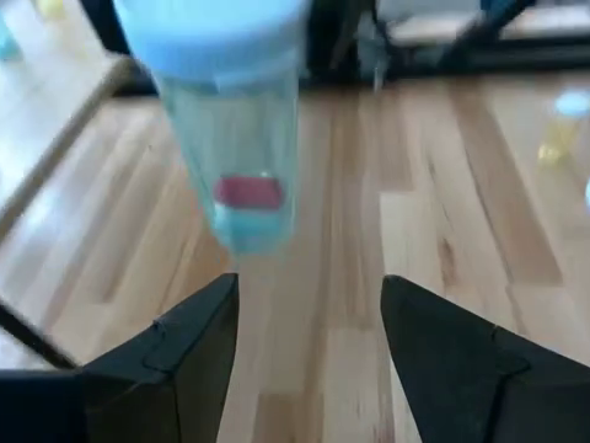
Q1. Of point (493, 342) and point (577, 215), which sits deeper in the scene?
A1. point (577, 215)

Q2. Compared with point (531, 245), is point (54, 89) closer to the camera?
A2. Yes.

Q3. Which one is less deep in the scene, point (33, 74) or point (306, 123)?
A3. point (33, 74)

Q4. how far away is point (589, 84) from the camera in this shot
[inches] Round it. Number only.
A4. 18

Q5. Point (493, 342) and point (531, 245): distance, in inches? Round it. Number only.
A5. 12

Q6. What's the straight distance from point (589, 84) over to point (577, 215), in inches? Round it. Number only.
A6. 9

